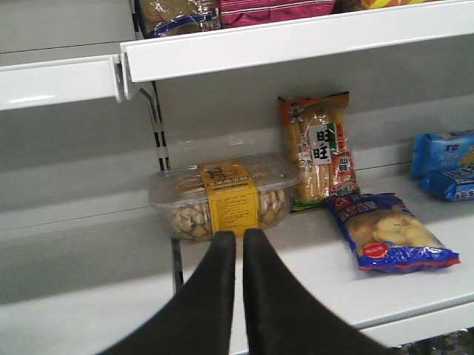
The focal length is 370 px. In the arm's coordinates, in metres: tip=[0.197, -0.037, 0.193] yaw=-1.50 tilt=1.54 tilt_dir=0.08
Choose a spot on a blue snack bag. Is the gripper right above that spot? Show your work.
Blue snack bag: pixel (389, 233)
Where the gripper would land: (236, 258)
Error right in the image ≈ 0.183 m
Error up in the image ≈ 0.313 m
Image right, in the arm's axes = (cos(yaw), sin(yaw)) = (cos(-1.50), sin(-1.50)) = (0.071, -0.997)
Image up, in the arm's axes = (-sin(yaw), cos(yaw)) = (0.997, 0.071)
Move = error right × image right + error up × image up = 0.183 × (0.071, -0.997) + 0.313 × (0.997, 0.071) = (0.325, -0.160) m
Target = tip + move = (0.197, -0.037) + (0.325, -0.160) = (0.522, -0.197) m
Distance to move = √(0.325² + (-0.160)²) = 0.362 m
Lined up (within 0.02 m)? 0.362 ≥ 0.02, so no
